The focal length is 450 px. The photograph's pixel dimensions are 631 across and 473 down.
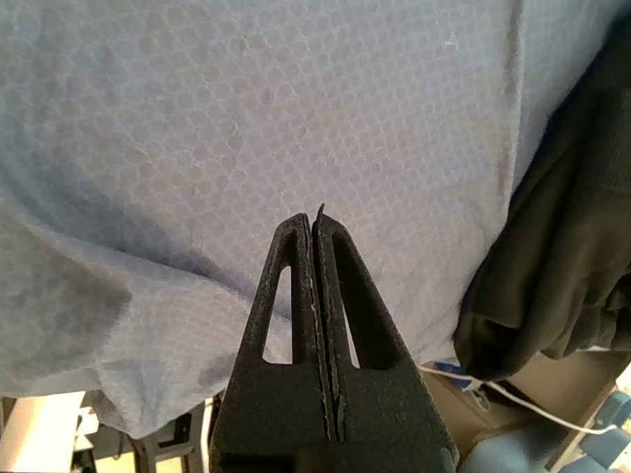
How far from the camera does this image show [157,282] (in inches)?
7.02

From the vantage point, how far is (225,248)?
20.9 cm

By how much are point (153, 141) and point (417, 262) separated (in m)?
0.197

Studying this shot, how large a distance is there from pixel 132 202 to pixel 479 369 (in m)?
0.360

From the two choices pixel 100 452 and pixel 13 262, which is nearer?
pixel 13 262

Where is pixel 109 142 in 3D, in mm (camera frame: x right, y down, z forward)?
(-79, -36, 163)

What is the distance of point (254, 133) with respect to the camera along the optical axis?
0.191 meters

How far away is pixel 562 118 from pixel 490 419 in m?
1.438

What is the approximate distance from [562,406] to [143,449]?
1168 millimetres

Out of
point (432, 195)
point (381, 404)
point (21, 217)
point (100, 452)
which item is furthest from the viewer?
point (100, 452)

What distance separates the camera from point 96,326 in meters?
0.175

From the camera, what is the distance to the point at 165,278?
0.182 m

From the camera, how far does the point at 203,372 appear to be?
265mm

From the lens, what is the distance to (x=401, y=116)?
236mm

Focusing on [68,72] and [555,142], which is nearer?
[68,72]

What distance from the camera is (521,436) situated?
1.445m

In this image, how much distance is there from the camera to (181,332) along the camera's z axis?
22.6cm

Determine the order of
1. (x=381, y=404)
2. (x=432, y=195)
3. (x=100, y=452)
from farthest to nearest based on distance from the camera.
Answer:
(x=100, y=452), (x=432, y=195), (x=381, y=404)

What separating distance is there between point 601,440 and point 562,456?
0.110 m

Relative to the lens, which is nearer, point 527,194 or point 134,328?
point 134,328

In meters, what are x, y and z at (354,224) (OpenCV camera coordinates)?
(0.021, -0.007, 0.253)

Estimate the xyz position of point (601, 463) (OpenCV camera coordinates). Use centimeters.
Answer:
(77.4, 62.0, 127.3)

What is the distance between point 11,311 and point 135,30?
0.400 ft
